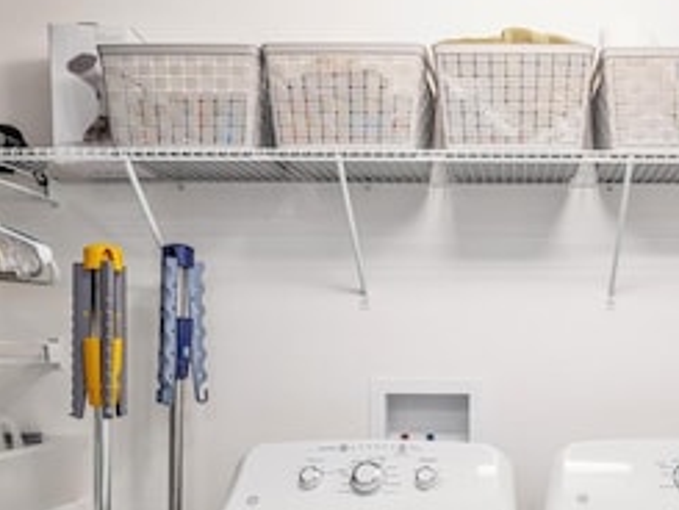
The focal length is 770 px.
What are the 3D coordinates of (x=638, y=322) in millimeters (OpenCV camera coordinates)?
(768, 168, 1872)

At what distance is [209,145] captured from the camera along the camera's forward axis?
6.09 ft

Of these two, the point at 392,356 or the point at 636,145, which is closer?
the point at 636,145

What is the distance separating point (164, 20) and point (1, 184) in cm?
58

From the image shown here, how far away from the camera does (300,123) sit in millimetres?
1800

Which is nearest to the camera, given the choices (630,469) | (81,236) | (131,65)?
(630,469)

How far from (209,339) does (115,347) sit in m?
0.38

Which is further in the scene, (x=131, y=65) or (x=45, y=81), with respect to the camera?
(x=45, y=81)

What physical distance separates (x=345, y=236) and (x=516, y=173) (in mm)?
482

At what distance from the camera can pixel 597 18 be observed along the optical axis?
199 centimetres

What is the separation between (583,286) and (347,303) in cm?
61

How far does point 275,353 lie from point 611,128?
3.32ft

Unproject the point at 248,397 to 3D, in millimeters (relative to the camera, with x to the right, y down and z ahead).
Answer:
(-222, 378, 2081)

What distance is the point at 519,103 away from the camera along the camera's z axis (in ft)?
5.53

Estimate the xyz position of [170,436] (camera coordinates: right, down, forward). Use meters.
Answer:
(-0.40, 0.46, 2.02)

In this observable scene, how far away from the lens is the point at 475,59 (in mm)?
1694

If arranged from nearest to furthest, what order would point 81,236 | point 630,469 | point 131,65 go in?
point 630,469
point 131,65
point 81,236

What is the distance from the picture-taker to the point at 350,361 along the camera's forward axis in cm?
203

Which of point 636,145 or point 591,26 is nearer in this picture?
point 636,145

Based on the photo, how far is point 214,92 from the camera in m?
1.85

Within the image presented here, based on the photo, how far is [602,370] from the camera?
1879mm

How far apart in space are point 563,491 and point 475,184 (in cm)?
83

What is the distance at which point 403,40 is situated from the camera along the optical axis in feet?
6.85
